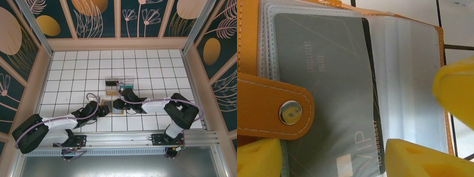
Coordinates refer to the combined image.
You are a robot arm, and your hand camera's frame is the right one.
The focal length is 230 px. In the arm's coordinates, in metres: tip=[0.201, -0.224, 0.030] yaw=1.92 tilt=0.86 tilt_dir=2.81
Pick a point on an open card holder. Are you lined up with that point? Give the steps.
Open card holder: at (240, 43)
Where the gripper would land if it went straight down: (320, 145)
Gap right in the image ≈ -0.036 m
Gap up in the image ≈ 0.043 m
Image right, in the arm's axes = (cos(yaw), sin(yaw)) = (cos(1.92), sin(1.92)) = (-0.342, 0.940)
Image up, in the arm's axes = (-sin(yaw), cos(yaw)) = (-0.940, -0.342)
Move = gap right × image right + gap up × image up = -0.036 × (-0.342, 0.940) + 0.043 × (-0.940, -0.342) = (-0.028, -0.049) m
New position = tip + move = (0.201, -0.224) + (-0.028, -0.049) = (0.173, -0.273) m
Length of the move = √((-0.028)² + (-0.049)²) = 0.056 m
Lined up (within 0.02 m)? 0.056 ≥ 0.02, so no
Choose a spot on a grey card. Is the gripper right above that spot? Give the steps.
Grey card: at (320, 89)
Where the gripper would land if it went straight down: (320, 145)
Gap right in the image ≈ 0.000 m
Gap up in the image ≈ 0.026 m
Image right, in the arm's axes = (cos(yaw), sin(yaw)) = (cos(1.92), sin(1.92)) = (-0.342, 0.940)
Image up, in the arm's axes = (-sin(yaw), cos(yaw)) = (-0.940, -0.342)
Move = gap right × image right + gap up × image up = 0.000 × (-0.342, 0.940) + 0.026 × (-0.940, -0.342) = (-0.024, -0.009) m
New position = tip + move = (0.201, -0.224) + (-0.024, -0.009) = (0.177, -0.233) m
Length of the move = √((-0.024)² + (-0.009)²) = 0.026 m
Lined up (within 0.02 m)? 0.026 ≥ 0.02, so no
